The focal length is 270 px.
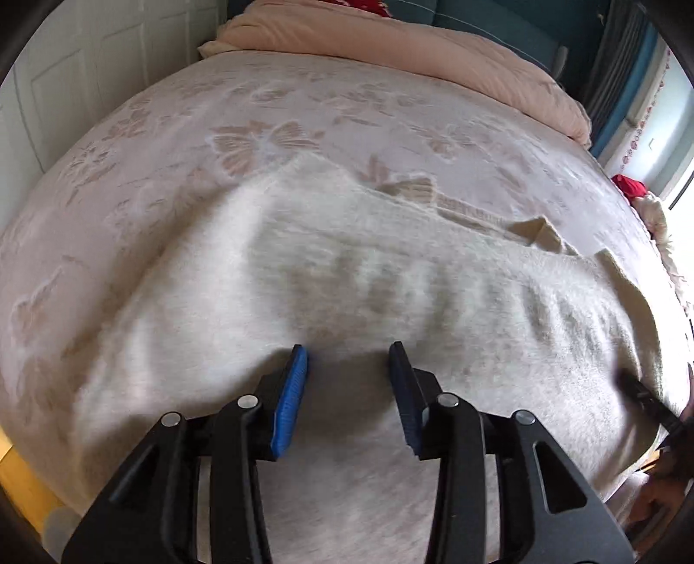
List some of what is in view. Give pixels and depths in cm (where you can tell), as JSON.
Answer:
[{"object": "pale pink floral bedspread", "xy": [269, 113], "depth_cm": 29.4}, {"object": "peach duvet", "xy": [391, 44]}, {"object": "cream fuzzy garment", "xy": [347, 269], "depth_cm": 14.2}]

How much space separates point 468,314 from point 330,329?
76 mm

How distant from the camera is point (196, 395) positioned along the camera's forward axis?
97 mm

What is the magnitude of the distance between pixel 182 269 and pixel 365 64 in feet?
2.617

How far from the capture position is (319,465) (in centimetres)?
9.6

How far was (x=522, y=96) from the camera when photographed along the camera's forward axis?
27.80 inches

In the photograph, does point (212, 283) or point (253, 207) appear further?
point (253, 207)

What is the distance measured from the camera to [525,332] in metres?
0.137

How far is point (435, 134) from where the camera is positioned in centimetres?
33.8

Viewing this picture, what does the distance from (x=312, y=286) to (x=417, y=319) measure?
56 millimetres

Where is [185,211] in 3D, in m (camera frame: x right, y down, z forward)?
(-0.126, -0.056, 0.178)

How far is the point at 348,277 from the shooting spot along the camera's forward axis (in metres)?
0.139

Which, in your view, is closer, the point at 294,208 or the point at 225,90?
the point at 294,208

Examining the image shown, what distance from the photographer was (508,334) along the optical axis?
0.134m

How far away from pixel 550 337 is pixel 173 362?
0.217 meters

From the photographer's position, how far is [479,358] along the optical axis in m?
0.125

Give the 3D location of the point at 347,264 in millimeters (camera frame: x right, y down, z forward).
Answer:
(1, -10, 143)

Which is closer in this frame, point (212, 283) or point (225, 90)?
point (212, 283)
